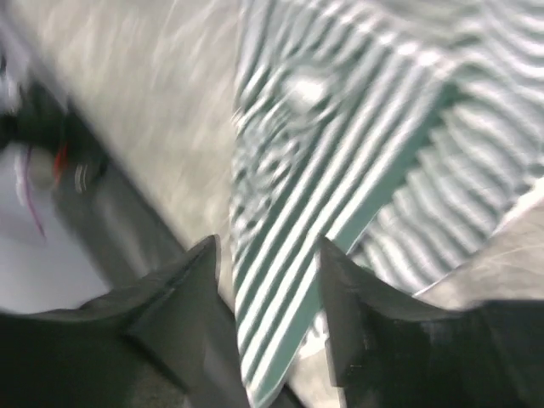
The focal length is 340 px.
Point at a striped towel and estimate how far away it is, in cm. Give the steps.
Location: (389, 140)
Endpoints: (231, 204), (513, 204)
Span in the image = 513 - 231 = 282 px
Actual span ~ 24.2 cm
Distance from the camera = focal length * actual span / span in the image = 340 * 24.2 / 282 = 29.2 cm
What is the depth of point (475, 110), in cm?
24.9
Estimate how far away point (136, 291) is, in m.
0.086
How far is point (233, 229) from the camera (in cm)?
34.5
